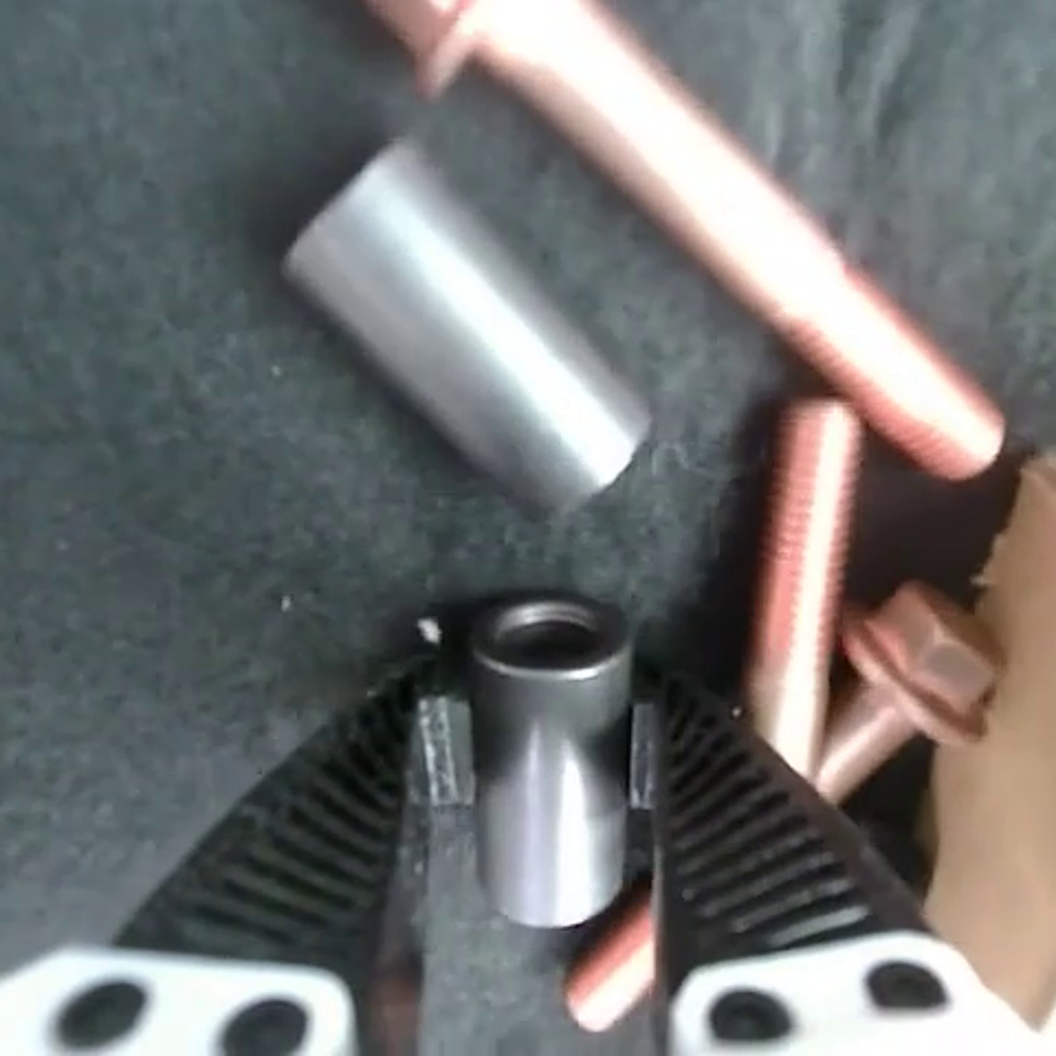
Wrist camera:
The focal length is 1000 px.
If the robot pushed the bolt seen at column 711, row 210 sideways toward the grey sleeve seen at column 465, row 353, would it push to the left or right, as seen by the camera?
left
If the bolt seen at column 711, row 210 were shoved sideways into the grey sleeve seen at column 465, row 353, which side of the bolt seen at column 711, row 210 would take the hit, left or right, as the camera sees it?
left
